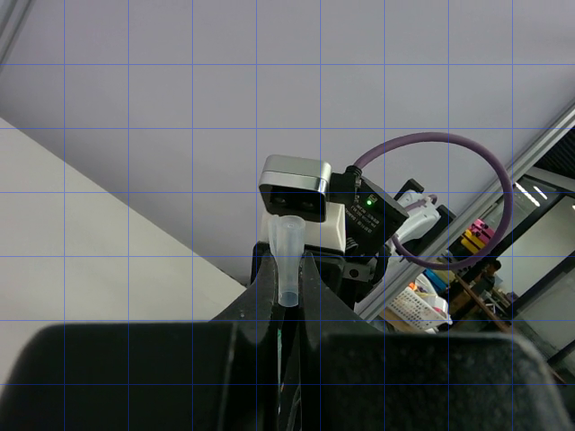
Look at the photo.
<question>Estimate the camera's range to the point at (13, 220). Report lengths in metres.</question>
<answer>0.530m</answer>
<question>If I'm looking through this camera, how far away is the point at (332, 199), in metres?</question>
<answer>0.229m</answer>
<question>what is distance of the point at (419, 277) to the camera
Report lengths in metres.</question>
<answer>1.352m</answer>
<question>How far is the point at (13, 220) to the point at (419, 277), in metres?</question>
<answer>1.249m</answer>
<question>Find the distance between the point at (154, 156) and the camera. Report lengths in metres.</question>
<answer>0.794m</answer>
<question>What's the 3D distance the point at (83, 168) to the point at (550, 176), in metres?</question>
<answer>5.752m</answer>
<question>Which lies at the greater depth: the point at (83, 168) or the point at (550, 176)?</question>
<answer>The point at (550, 176)</answer>
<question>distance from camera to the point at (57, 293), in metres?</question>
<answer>0.486m</answer>
